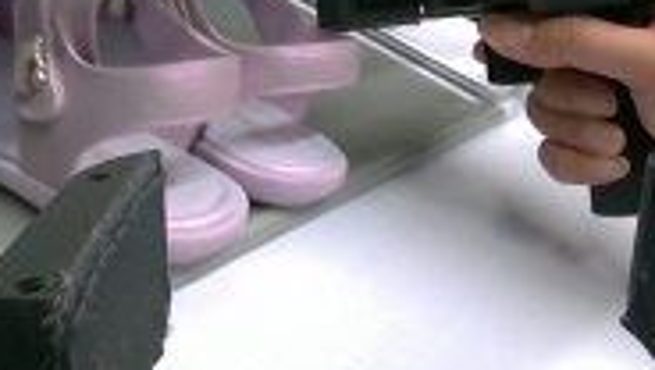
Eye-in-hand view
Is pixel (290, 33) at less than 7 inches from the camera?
No

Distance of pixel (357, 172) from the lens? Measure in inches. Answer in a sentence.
It's 13.0 inches away.

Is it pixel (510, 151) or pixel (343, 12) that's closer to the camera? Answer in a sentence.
Pixel (343, 12) sits closer.

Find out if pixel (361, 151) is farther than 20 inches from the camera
No

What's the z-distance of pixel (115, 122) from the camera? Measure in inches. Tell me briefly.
Close to 8.5 inches.

